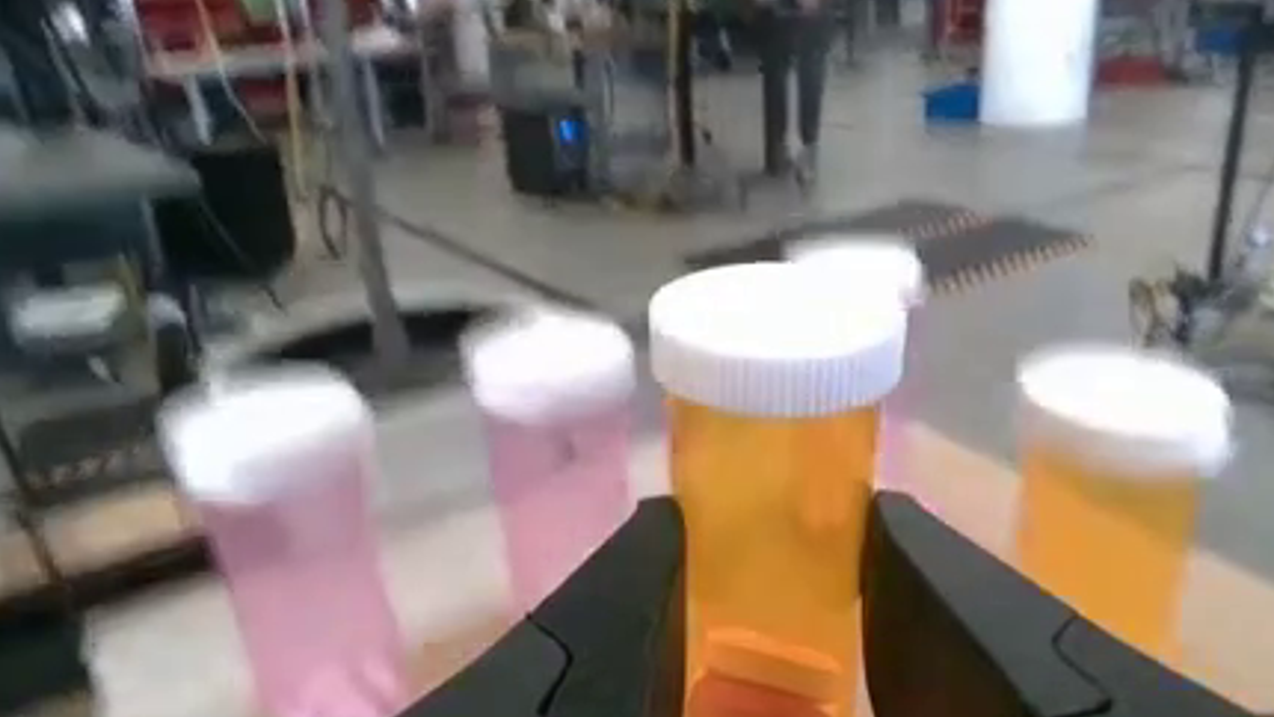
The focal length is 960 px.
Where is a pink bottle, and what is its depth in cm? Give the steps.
Pixel: (552, 357)
Endpoints: (489, 470), (628, 440)
Apparent size = √((628 - 489)² + (470 - 440)²) = 142 px
Physical size ≈ 2.4 cm
Distance from the camera = focal length × physical size / apparent size = 960 × 2.4 / 142 = 16.2 cm
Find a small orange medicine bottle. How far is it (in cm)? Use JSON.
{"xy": [774, 339], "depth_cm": 9.2}
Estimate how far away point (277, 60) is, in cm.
514.9
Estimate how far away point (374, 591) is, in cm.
14.9
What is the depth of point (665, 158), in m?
4.647
